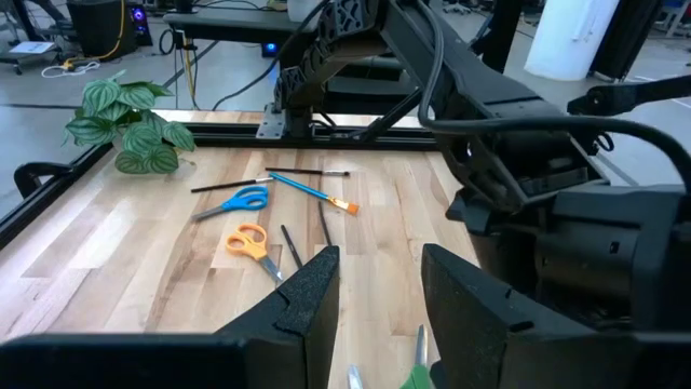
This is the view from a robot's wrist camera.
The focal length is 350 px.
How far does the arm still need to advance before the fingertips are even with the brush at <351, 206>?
42 cm.
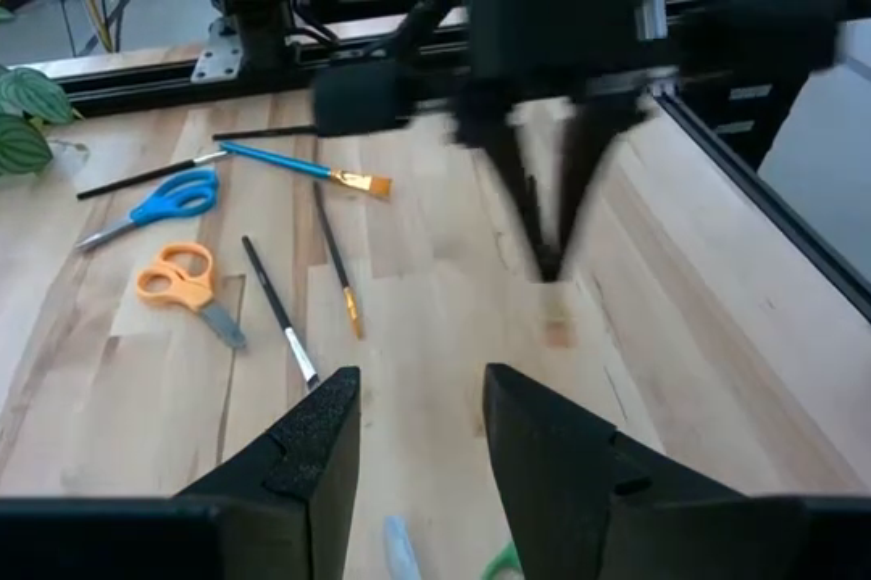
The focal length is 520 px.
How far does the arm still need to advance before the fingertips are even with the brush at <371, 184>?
32 cm.
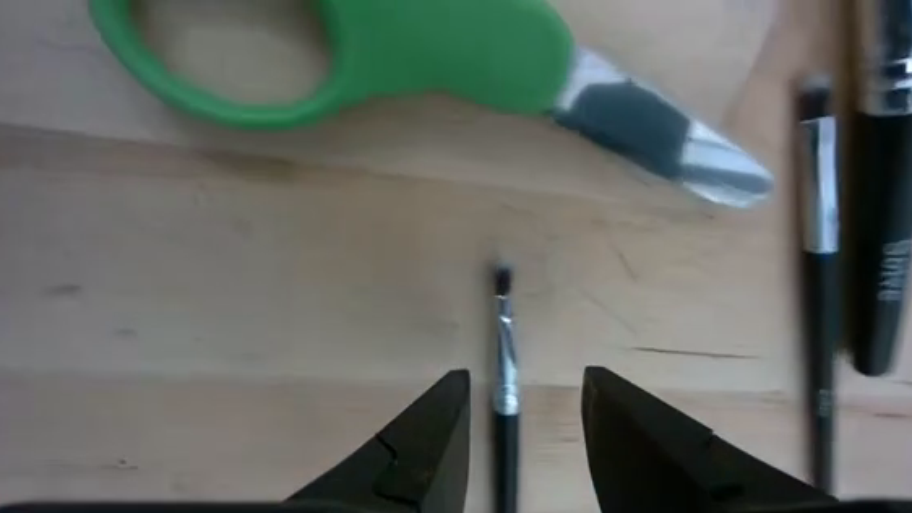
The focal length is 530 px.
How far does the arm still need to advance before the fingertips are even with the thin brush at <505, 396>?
1 cm.
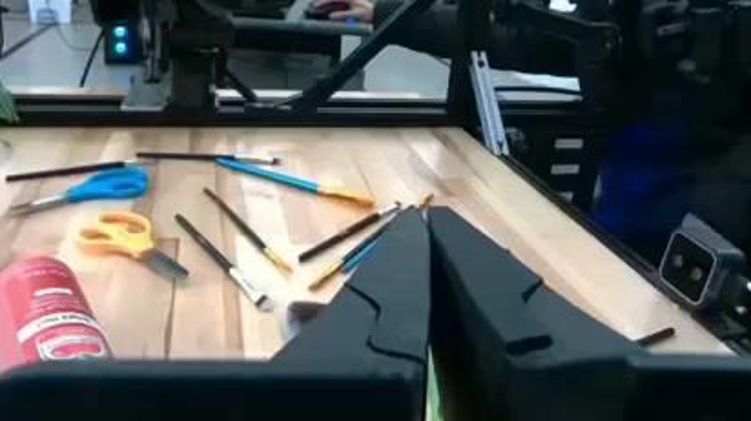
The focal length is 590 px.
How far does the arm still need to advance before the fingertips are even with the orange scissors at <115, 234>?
31 cm.
